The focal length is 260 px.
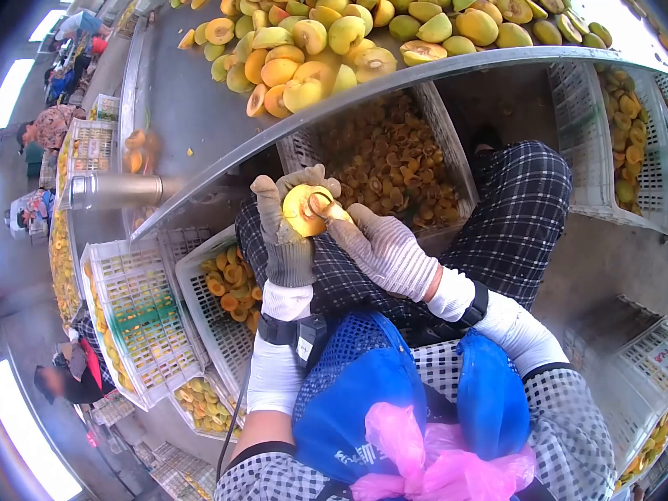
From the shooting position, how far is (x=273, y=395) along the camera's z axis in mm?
307

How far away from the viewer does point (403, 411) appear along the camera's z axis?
0.477 feet

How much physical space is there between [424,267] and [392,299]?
145 mm

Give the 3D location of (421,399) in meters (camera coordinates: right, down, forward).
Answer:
(0.073, 0.126, 0.181)

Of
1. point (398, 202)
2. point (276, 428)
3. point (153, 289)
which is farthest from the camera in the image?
point (153, 289)

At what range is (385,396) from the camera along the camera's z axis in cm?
18.9

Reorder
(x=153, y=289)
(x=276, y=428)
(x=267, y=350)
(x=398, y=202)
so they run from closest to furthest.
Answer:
(x=276, y=428) < (x=267, y=350) < (x=398, y=202) < (x=153, y=289)

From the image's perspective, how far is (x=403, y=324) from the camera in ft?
1.139

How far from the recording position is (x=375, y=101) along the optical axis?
673mm

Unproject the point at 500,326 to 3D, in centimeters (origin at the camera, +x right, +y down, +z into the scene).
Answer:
(19.9, 9.0, 25.1)

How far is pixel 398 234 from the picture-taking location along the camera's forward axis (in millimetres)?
277

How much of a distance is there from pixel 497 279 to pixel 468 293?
65mm

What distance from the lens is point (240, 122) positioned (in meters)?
0.416

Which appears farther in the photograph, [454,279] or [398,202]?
[398,202]

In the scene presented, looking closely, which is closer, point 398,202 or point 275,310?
point 275,310

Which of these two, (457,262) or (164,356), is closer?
(457,262)

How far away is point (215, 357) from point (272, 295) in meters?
0.590

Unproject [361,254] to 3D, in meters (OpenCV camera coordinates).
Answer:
(0.029, 0.004, 0.272)

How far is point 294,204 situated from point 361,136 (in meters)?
0.501

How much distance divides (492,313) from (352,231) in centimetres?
19.3

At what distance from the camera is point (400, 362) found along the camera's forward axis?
8.85 inches

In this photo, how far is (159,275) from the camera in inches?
27.36

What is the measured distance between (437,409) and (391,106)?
74.2cm
